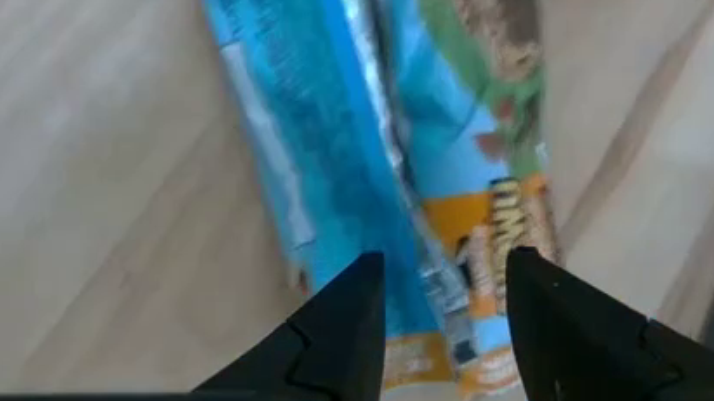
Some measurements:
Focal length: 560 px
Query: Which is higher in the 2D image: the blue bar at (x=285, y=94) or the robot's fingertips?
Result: the blue bar at (x=285, y=94)
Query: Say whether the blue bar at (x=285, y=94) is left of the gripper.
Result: yes
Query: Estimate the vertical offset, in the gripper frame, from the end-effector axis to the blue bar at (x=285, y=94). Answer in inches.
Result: up 1.2 inches
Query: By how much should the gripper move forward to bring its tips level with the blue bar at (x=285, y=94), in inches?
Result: ~0.8 inches
